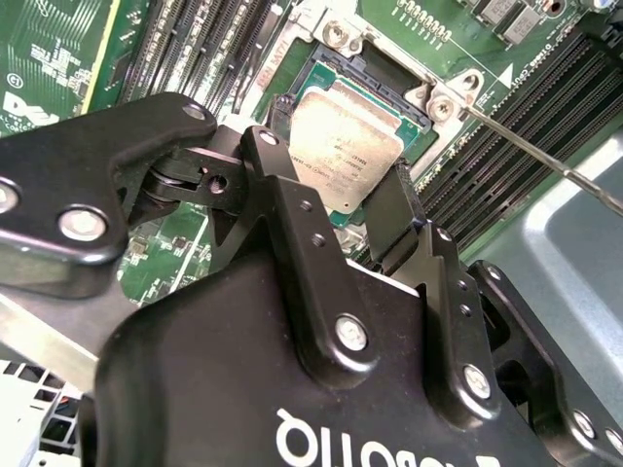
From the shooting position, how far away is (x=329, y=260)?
8.1 centimetres

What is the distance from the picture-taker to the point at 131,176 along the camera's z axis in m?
0.085

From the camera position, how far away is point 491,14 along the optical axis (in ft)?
0.400

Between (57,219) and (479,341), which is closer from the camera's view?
(57,219)

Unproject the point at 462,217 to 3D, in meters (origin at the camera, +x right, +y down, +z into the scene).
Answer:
(0.068, -0.006, 0.170)

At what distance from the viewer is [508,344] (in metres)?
0.108

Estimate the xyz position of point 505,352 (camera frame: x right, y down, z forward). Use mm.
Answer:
(56, 34, 108)

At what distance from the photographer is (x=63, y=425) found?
206 mm

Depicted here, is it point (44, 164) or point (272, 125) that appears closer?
point (44, 164)

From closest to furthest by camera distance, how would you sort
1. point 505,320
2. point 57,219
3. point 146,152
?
point 57,219 → point 146,152 → point 505,320

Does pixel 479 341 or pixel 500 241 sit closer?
pixel 479 341

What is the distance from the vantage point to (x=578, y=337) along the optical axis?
0.133 m

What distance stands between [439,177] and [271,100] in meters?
0.076

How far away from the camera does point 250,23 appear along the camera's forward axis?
12.6 cm

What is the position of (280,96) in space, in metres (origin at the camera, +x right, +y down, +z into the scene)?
(-0.010, -0.047, 0.135)

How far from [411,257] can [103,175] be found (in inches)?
3.53

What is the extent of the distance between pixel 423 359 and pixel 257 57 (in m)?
0.109

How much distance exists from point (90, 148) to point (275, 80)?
7.9 centimetres

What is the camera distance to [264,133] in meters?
0.116

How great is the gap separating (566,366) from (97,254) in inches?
4.44

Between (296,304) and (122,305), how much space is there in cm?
3.1

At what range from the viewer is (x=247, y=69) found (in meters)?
0.134

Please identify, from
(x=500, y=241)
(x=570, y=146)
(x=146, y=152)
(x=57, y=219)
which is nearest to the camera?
(x=57, y=219)
